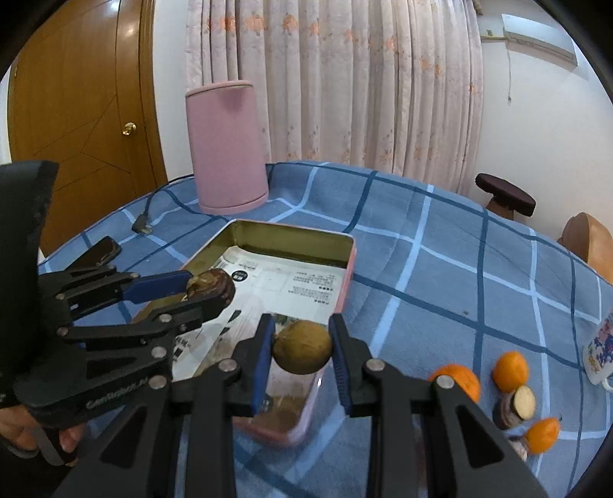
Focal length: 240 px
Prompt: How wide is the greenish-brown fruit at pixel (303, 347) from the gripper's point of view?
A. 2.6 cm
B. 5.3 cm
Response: A

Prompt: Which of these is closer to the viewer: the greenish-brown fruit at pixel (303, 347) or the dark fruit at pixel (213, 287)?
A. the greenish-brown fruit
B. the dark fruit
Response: A

